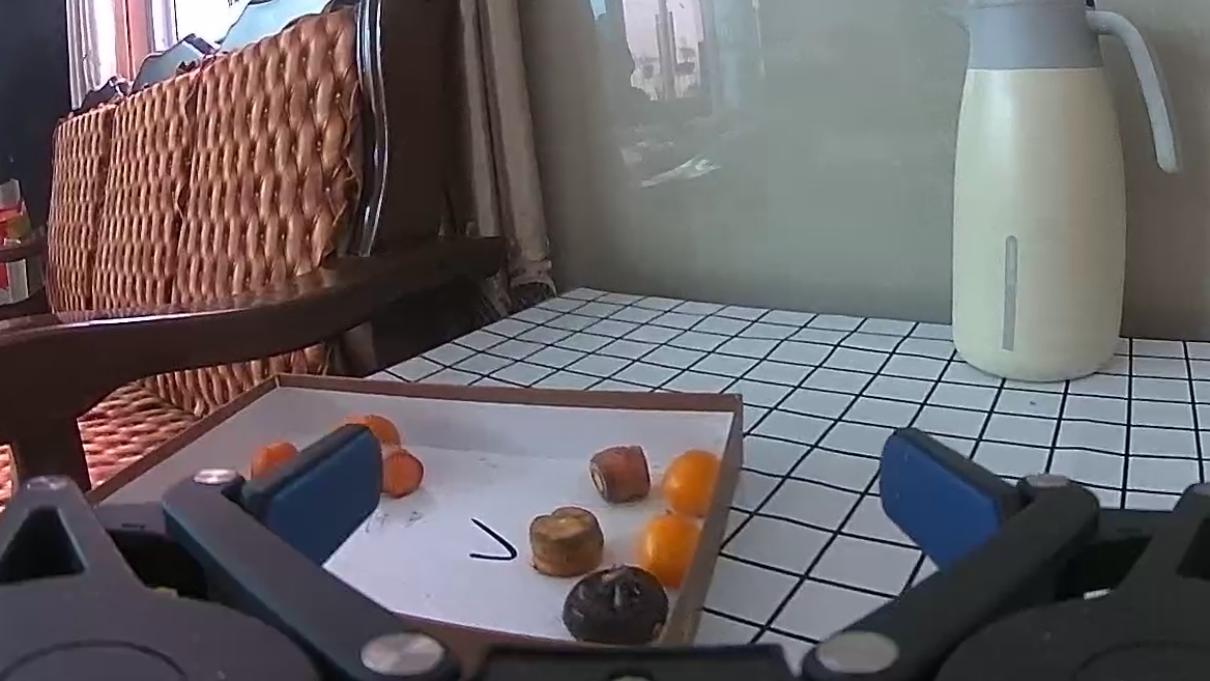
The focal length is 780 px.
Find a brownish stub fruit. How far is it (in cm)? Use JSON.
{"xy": [568, 545], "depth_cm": 34.4}
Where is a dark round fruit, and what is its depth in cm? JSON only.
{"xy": [620, 606], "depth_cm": 28.8}
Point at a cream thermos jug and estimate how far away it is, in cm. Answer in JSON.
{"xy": [1040, 158], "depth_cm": 46.3}
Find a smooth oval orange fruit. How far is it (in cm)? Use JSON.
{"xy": [683, 489], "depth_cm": 37.7}
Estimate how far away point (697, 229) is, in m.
0.80
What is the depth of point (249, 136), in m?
0.92
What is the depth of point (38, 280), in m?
1.82
